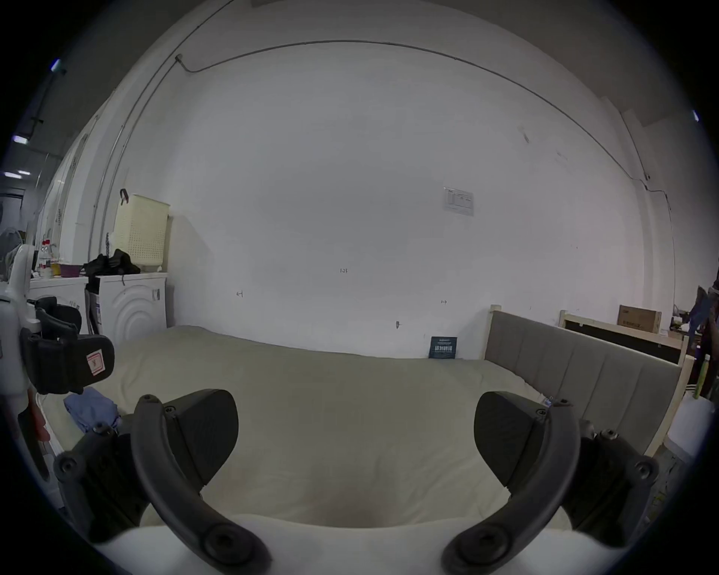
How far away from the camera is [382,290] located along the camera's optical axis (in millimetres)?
1218

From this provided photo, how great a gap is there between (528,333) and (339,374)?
0.91m

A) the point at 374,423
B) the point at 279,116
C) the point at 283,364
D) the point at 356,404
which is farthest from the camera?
the point at 279,116

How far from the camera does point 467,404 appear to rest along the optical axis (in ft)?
2.13

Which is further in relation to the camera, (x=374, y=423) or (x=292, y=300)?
(x=292, y=300)

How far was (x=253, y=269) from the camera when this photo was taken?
119.6 cm

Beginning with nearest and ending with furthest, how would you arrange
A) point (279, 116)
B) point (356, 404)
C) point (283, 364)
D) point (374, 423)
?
1. point (374, 423)
2. point (356, 404)
3. point (283, 364)
4. point (279, 116)

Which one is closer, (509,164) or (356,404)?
(356,404)

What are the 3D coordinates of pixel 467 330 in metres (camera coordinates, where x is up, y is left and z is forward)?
(-0.276, -0.695, 1.241)

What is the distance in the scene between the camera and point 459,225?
120.6 cm

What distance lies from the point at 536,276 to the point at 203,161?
264.5cm

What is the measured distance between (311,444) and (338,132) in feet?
5.19

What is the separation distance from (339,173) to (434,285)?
89.0cm

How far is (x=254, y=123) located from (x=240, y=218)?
0.76m

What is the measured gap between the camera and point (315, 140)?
3.775 feet

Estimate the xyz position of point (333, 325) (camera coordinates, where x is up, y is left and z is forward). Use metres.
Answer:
(-0.217, 0.153, 1.222)

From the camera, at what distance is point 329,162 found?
45.87 inches

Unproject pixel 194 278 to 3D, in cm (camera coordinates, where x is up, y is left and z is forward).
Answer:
(6.6, 114.2, 119.1)

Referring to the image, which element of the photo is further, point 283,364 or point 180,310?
point 180,310

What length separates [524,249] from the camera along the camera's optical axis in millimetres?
1224

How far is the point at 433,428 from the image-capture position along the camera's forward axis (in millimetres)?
534

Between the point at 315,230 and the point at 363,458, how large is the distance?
43.76 inches

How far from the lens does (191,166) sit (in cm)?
113.1
